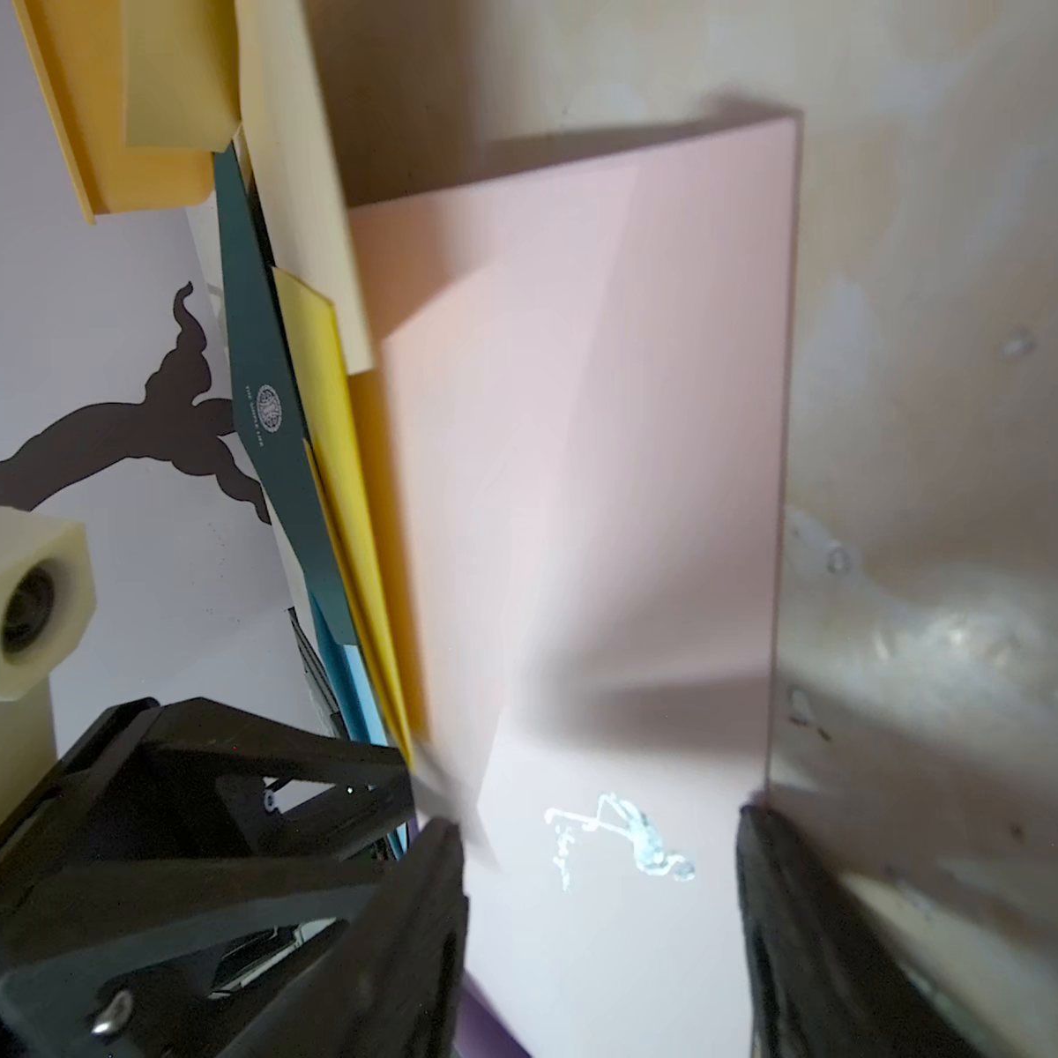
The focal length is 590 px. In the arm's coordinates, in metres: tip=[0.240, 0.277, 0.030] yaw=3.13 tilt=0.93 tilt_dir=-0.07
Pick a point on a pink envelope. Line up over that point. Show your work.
Pink envelope: at (584, 459)
Where the gripper would land: (697, 785)
Offset right in the picture ≈ -0.024 m
Offset up in the picture ≈ 0.052 m
Picture right, in the arm's axes = (cos(yaw), sin(yaw)) = (cos(3.13), sin(3.13)) = (-1.000, 0.012)
Picture up, in the arm's axes = (-sin(yaw), cos(yaw)) = (-0.012, -1.000)
Move = offset right × picture right + offset up × picture up = -0.024 × (-1.000, 0.012) + 0.052 × (-0.012, -1.000) = (0.023, -0.052) m
Goal = tip + move = (0.240, 0.277) + (0.023, -0.052) = (0.263, 0.225) m
Length of the move = √(0.023² + (-0.052)²) = 0.057 m
Already lined up (within 0.02 m)? 0.057 ≥ 0.02, so no
